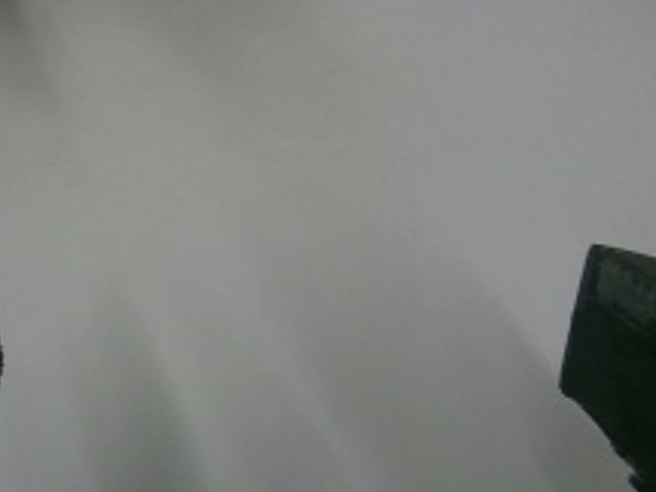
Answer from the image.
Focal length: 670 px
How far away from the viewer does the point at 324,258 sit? Approx. 0.184 metres
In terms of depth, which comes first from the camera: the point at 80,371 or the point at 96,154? The point at 80,371
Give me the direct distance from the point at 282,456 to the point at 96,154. Approx. 0.111 metres
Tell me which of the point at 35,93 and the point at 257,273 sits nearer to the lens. The point at 257,273
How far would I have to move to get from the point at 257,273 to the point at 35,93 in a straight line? Approx. 0.107 metres
